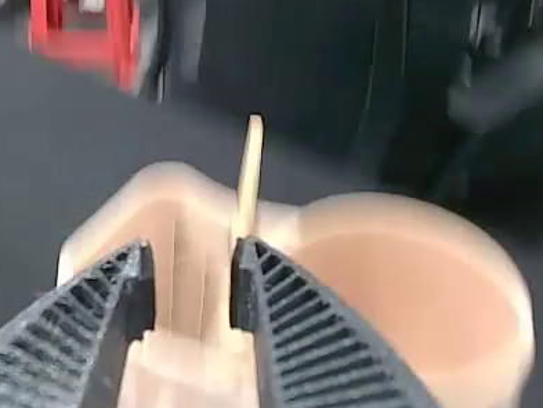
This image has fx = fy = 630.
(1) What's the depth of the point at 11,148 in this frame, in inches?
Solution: 18.4
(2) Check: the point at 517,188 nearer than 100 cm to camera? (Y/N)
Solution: Y
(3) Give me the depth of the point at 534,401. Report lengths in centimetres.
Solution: 38.0
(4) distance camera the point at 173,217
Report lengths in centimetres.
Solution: 26.0
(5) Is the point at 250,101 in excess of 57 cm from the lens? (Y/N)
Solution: Y
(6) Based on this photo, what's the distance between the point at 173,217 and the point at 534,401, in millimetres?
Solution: 243
